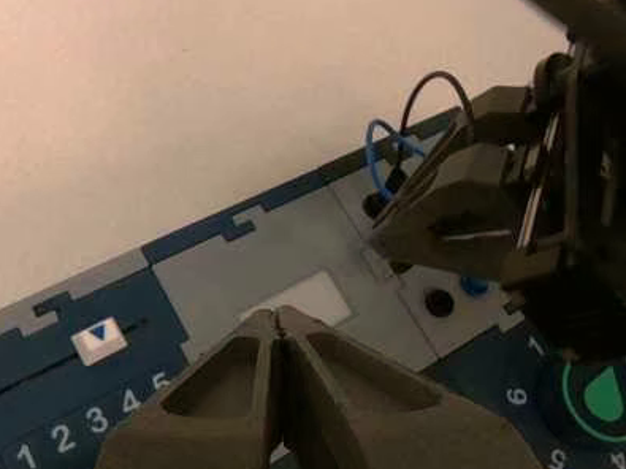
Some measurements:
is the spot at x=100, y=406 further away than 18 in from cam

No.

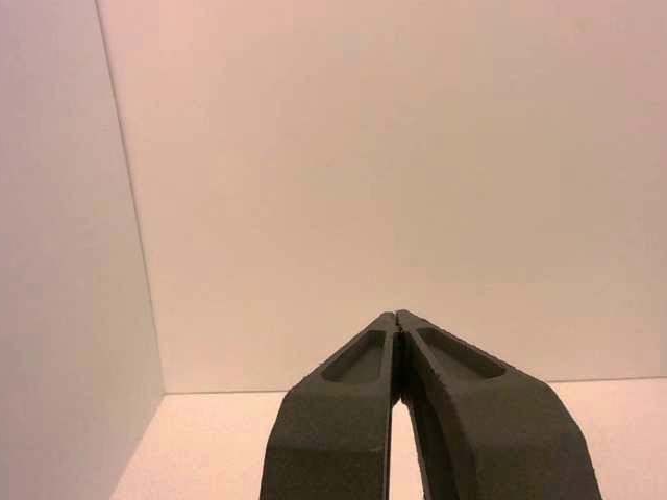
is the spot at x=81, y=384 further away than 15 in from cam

Yes.

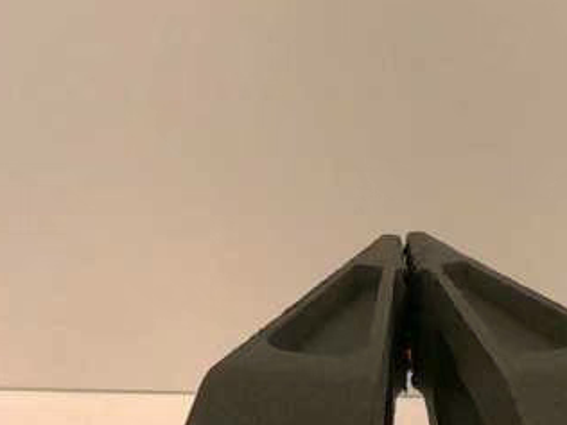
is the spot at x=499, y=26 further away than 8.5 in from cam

Yes.

